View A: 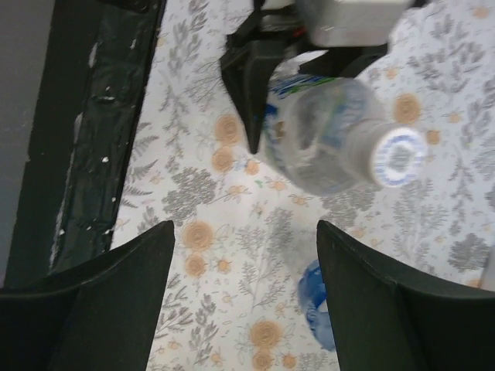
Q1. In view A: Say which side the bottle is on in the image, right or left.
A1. Right.

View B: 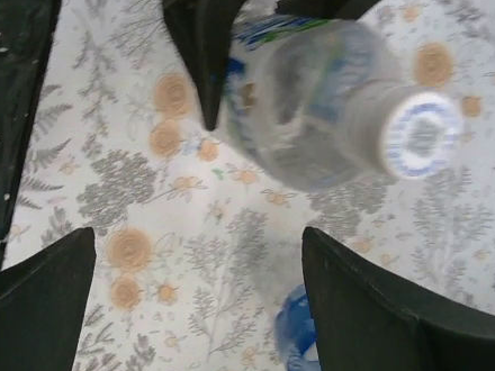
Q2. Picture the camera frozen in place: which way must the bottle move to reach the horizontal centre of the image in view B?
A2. Left.

